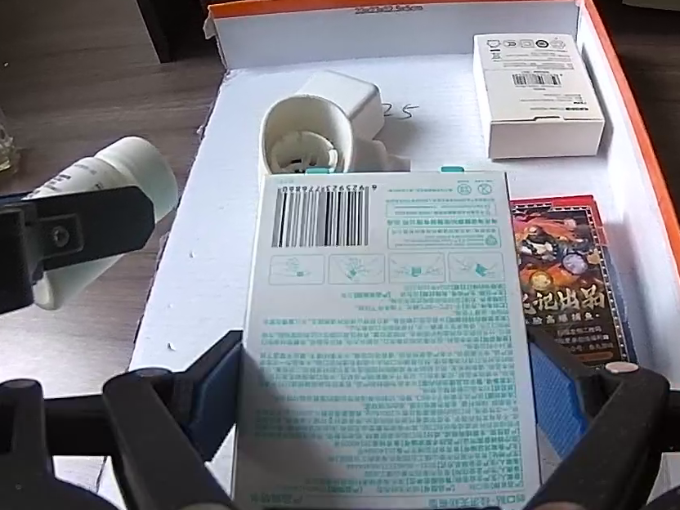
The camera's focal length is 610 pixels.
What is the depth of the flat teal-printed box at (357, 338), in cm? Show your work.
Physical span ≈ 6.2 cm
Edge pixels: (244, 335), (526, 343)
Span in the image = √((526 − 244)² + (343 − 335)²) = 282 px
Distance from the camera = focal length × physical span ÷ span in the image = 610 × 6.2 ÷ 282 = 13.4 cm
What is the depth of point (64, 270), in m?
0.14
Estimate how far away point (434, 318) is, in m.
0.13
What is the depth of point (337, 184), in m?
0.15
